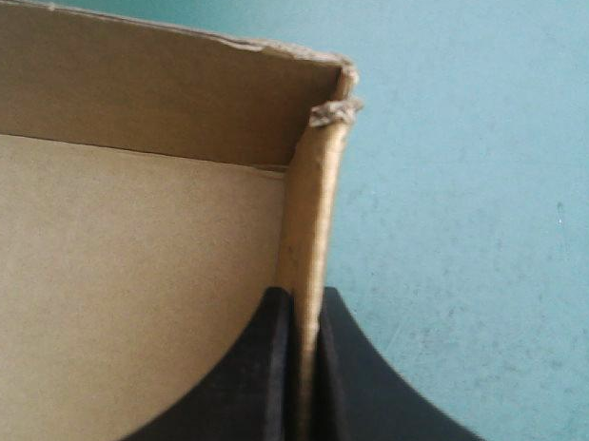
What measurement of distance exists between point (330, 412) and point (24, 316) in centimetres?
13.5

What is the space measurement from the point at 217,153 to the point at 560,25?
0.159 metres

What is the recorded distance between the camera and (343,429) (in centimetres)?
6.5

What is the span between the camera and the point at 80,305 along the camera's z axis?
0.169 meters

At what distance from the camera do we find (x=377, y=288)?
0.189 m

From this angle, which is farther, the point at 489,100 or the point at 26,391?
the point at 489,100

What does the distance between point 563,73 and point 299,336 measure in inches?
6.84

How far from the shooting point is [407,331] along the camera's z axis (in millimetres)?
189

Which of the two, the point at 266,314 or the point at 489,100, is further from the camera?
the point at 489,100

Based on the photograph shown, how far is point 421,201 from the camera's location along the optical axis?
0.631 feet

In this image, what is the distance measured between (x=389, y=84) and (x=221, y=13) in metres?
0.075

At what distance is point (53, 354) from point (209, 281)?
0.057 metres

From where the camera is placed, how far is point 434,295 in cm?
19.1

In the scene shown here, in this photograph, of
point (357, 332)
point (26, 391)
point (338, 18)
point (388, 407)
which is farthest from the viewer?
point (338, 18)

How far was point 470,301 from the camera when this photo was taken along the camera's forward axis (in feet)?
0.628

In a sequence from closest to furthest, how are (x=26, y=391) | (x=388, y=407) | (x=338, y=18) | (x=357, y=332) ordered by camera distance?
(x=388, y=407), (x=357, y=332), (x=26, y=391), (x=338, y=18)

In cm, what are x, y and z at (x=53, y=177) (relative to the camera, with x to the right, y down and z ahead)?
(-8.8, -1.6, 17.3)

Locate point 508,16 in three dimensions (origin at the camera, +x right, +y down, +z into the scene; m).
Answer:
(0.092, -0.088, 0.200)

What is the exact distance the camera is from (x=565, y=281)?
7.67 inches

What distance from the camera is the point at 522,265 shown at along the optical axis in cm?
19.4

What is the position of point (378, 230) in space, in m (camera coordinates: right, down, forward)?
(0.034, 0.004, 0.190)

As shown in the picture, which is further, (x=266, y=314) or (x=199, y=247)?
(x=199, y=247)
